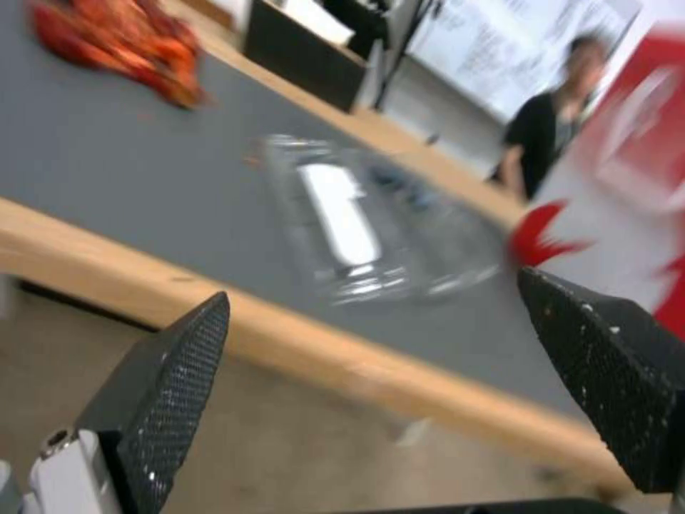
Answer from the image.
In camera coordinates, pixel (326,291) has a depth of 27.5 cm.
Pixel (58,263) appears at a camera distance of 19.1 cm.
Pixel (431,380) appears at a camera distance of 26.3 cm.
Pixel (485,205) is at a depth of 71.3 cm.
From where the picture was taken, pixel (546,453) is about 28.7 cm away.
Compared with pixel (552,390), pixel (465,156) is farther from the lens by 279.4 cm.
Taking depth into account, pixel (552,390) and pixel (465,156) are 304.9 cm apart.
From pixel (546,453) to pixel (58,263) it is 36.1 cm.
